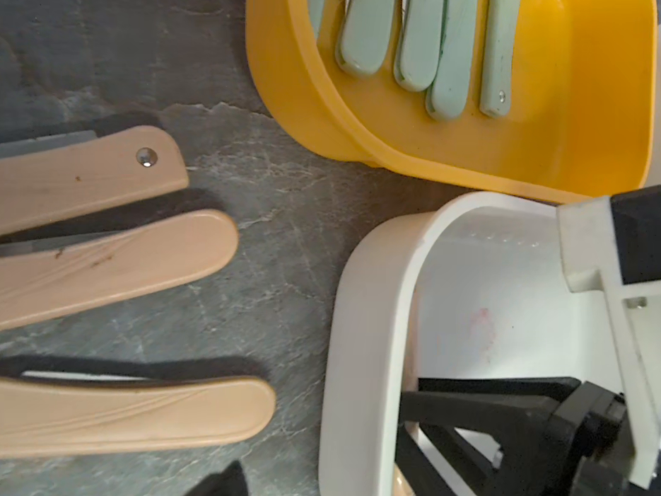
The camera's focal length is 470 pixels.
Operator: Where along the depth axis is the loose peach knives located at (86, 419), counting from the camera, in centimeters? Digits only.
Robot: 17.7
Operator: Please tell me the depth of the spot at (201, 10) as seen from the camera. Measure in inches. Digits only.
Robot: 7.7
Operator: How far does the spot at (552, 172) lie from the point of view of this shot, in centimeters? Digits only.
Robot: 29.6
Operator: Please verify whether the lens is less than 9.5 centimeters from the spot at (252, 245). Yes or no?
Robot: No.
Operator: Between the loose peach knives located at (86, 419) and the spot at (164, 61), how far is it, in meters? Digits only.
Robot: 0.115
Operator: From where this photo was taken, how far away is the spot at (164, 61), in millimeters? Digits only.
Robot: 191
